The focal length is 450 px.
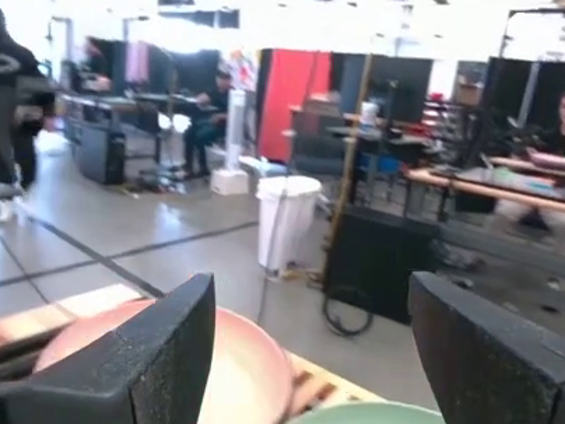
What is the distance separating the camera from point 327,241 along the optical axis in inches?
108.38

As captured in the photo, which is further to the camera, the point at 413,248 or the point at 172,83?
the point at 172,83

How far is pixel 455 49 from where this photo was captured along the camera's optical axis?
4.403 meters

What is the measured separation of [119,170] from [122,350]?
5.140 m

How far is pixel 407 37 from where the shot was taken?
4626 millimetres

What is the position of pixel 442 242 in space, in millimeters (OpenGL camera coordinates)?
(1014, -195, -2899)

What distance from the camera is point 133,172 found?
5055 mm

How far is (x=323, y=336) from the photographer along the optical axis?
243.4cm

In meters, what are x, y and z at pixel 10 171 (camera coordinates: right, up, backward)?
(-0.201, 0.030, -0.330)

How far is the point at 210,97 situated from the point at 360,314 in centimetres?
319.2

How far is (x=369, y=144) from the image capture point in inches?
130.16

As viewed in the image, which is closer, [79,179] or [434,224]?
[434,224]

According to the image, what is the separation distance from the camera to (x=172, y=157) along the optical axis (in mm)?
5215

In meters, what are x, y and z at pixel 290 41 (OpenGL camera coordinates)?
(0.083, 1.900, -5.061)

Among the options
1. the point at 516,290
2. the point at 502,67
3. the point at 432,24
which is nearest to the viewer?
the point at 516,290

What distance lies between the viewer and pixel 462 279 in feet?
9.494

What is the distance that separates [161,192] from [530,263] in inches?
139.12

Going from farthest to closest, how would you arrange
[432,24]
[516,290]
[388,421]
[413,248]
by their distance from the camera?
[432,24] > [516,290] > [413,248] > [388,421]

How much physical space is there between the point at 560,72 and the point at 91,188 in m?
4.428

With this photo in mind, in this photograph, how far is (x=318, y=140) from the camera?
371.9cm

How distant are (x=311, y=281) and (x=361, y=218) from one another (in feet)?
2.183

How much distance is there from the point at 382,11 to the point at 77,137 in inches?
141.32

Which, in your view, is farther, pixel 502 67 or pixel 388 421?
pixel 502 67
